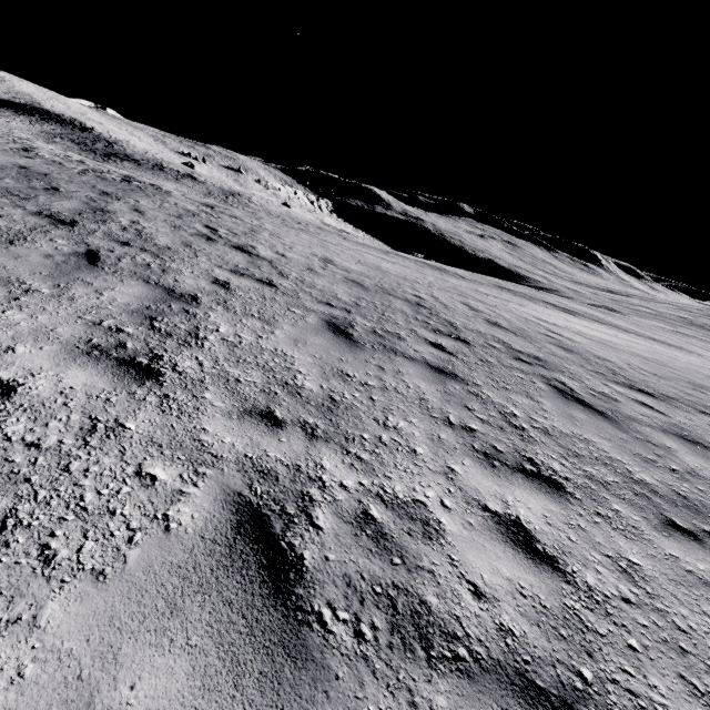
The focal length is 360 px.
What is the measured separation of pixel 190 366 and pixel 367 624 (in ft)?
9.38

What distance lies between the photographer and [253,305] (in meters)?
5.82

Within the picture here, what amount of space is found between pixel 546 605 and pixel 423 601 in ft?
2.83

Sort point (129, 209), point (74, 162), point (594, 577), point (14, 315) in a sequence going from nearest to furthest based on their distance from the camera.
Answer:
point (594, 577) → point (14, 315) → point (129, 209) → point (74, 162)

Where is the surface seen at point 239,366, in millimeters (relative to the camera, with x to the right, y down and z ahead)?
(-1293, 130, 3961)

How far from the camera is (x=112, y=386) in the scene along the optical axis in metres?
3.07

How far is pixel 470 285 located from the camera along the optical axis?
137 feet

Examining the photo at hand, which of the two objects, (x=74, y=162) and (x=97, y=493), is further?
(x=74, y=162)

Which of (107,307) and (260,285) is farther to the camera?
(260,285)

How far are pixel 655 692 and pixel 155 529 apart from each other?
288 centimetres

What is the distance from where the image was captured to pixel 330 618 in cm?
182

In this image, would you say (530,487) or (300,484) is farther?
(530,487)

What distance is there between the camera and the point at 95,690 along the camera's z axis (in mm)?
1353

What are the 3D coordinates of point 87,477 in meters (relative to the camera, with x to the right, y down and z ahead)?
(-1.65, 0.75, 2.18)

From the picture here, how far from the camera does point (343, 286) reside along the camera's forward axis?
8789 mm

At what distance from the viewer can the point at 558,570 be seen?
254 centimetres

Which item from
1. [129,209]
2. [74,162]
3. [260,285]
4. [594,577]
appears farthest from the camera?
[74,162]

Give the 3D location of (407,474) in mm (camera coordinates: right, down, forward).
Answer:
(457, 1034, 3078)

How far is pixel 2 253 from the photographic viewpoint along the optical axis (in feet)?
16.1

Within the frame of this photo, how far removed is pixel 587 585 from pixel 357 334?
428 cm

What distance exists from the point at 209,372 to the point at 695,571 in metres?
4.68

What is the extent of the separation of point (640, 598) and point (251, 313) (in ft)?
17.2

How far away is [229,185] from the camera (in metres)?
69.2
